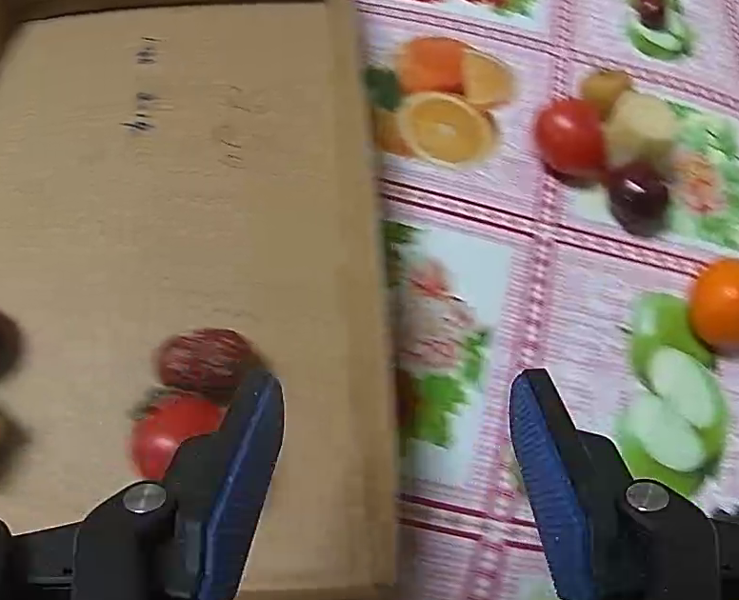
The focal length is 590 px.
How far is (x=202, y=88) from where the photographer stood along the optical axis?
258 millimetres

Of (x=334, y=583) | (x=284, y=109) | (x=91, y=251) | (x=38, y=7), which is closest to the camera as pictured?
(x=334, y=583)

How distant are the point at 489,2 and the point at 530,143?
0.366ft

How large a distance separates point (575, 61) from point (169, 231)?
0.23 meters

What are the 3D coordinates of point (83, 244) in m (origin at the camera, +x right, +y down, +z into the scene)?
(-0.115, -0.020, 0.215)

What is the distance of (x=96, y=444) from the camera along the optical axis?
0.592 feet

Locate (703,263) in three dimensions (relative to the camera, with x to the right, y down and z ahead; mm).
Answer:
(147, -13, 230)

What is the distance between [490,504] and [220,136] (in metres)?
0.18

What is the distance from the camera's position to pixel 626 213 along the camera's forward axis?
229 millimetres

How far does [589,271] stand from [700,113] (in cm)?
13.4

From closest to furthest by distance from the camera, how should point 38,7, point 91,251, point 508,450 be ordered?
point 508,450 < point 91,251 < point 38,7

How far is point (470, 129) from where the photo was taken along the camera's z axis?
26.0 cm

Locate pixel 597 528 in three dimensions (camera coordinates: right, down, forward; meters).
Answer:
(0.032, 0.033, 0.075)

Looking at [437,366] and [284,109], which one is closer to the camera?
[437,366]

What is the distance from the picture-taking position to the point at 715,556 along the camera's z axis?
0.06 metres

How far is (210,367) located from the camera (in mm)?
180

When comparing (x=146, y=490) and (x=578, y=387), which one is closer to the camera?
(x=146, y=490)

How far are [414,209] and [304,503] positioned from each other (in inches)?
4.89

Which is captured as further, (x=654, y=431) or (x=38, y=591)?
(x=654, y=431)

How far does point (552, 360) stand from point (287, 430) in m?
0.10

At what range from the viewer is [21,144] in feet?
0.78

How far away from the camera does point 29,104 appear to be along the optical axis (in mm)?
249

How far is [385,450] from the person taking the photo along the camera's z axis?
0.16m
